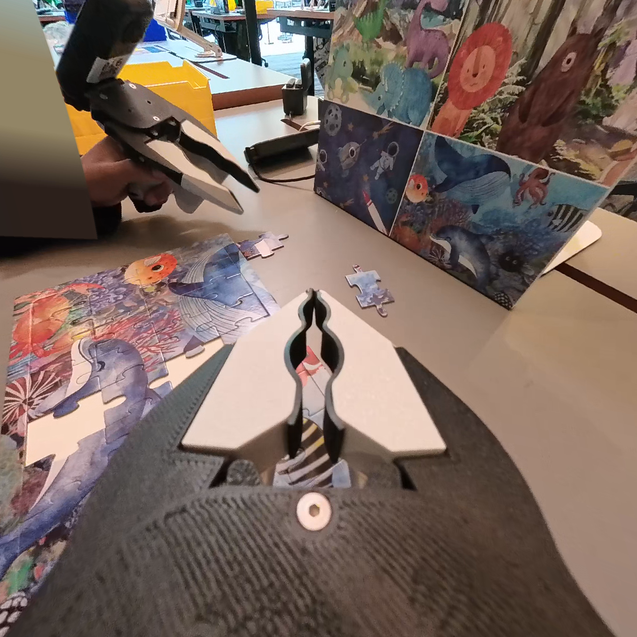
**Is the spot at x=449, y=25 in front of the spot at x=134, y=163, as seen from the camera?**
yes

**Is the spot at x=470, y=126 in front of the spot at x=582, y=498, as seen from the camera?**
no

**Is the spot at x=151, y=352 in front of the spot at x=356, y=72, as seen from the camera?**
yes

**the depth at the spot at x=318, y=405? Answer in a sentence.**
The spot at x=318, y=405 sits 203mm from the camera.

